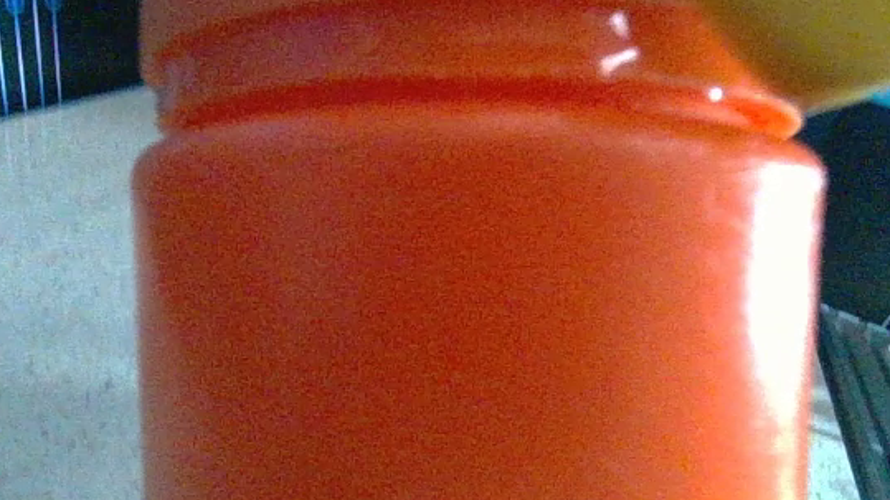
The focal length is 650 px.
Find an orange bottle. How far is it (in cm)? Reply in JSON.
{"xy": [476, 213], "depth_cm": 4.3}
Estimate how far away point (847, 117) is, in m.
0.571
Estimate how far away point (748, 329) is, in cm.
4.8
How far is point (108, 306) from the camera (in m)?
0.375
